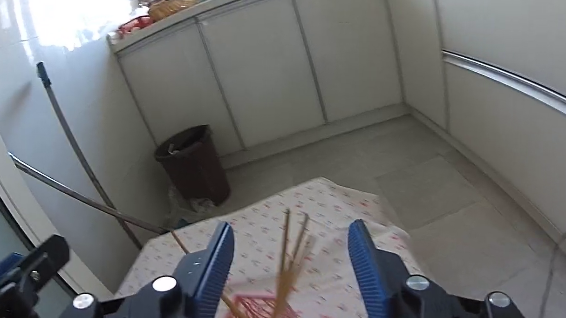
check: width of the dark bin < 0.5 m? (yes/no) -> Yes
